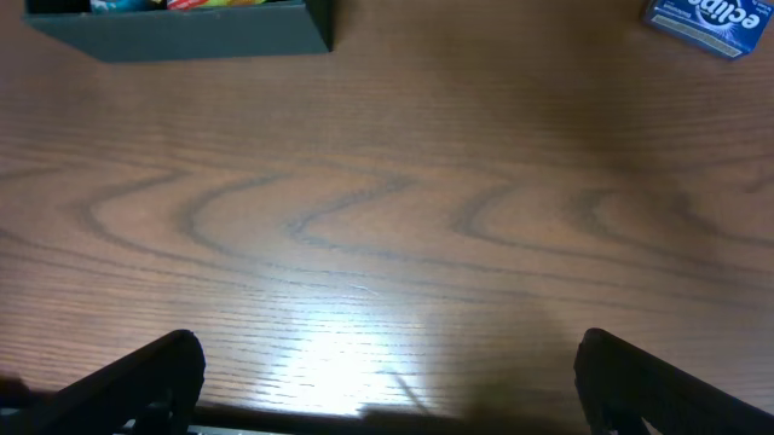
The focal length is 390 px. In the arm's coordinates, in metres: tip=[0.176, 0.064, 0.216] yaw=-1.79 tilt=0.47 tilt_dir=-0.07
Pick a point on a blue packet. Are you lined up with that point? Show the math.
Blue packet: at (721, 24)
Where the gripper would land: (405, 269)
Error right in the picture ~ 0.230 m
Error up in the picture ~ 0.182 m
Picture right, in the arm's axes = (cos(yaw), sin(yaw)) = (cos(-1.79), sin(-1.79)) = (-0.217, -0.976)
Picture up, in the arm's axes = (-sin(yaw), cos(yaw)) = (0.976, -0.217)
Move = error right * picture right + error up * picture up = 0.230 * (-0.217, -0.976) + 0.182 * (0.976, -0.217) = (0.128, -0.264) m
New position = tip + move = (0.176, 0.064) + (0.128, -0.264) = (0.304, -0.200) m
Length of the move = sqrt(0.128**2 + (-0.264)**2) = 0.293 m
Lined up (within 0.02 m)? 0.293 >= 0.02, so no
